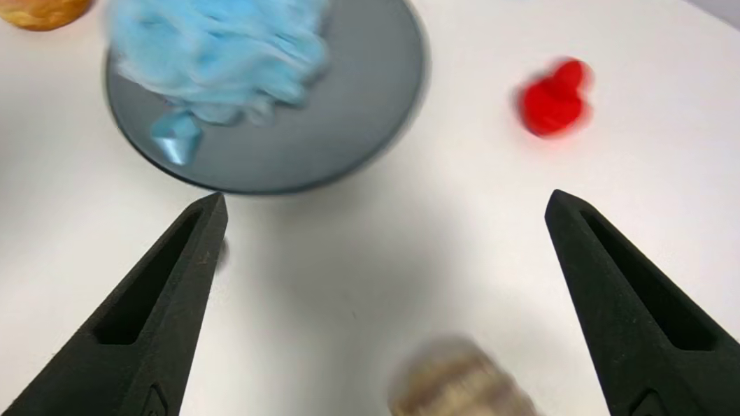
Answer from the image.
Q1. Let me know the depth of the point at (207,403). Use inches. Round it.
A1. ~10 in

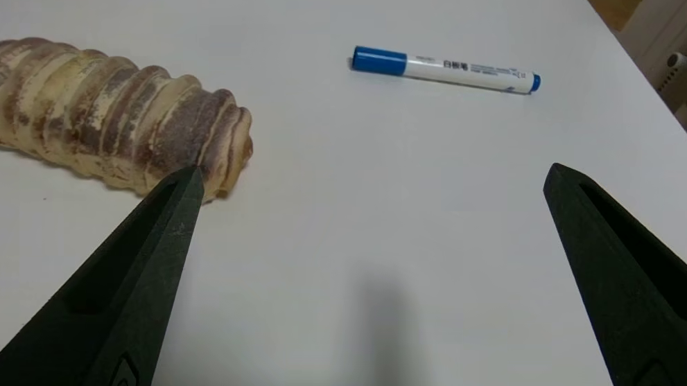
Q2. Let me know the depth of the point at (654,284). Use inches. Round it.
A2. ~3 in

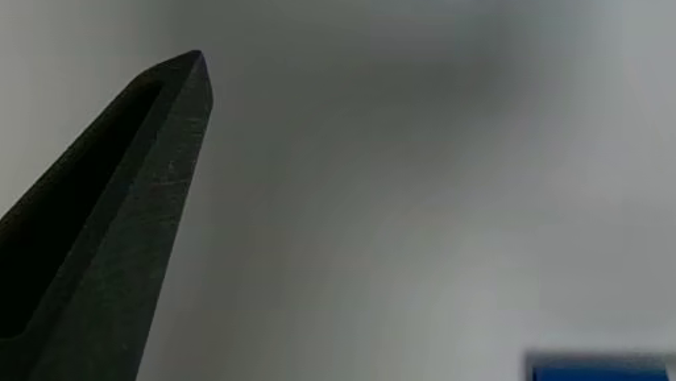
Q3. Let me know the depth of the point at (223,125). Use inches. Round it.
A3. ~11 in

